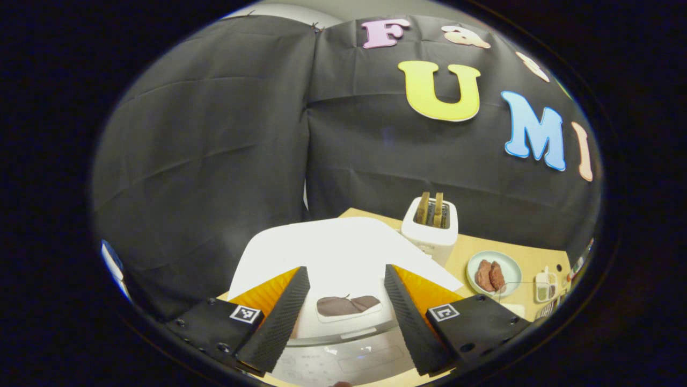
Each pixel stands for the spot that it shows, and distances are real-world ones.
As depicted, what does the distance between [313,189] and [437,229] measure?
2.655 feet

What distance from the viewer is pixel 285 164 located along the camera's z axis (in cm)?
86.1

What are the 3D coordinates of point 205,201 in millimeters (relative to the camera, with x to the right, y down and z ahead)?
(-629, 32, 590)

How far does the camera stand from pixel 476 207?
592 millimetres

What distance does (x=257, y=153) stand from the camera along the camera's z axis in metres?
0.73

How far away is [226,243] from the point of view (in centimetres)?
69.7

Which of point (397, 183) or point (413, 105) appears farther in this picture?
point (397, 183)

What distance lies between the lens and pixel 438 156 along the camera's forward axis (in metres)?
0.62

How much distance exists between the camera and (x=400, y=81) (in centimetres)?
57.1

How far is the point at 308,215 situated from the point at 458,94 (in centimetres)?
114.2

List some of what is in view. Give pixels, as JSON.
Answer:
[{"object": "rice cooker", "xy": [338, 258]}]

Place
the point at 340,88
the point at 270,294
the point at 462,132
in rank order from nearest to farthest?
1. the point at 270,294
2. the point at 462,132
3. the point at 340,88

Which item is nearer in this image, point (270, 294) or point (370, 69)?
point (270, 294)

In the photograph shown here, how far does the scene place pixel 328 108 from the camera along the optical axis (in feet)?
2.59

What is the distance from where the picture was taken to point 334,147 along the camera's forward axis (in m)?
0.86

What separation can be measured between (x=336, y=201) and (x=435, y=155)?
1.956ft

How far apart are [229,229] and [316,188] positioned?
0.57 m

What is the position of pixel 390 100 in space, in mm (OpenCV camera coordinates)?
(203, -474, 628)
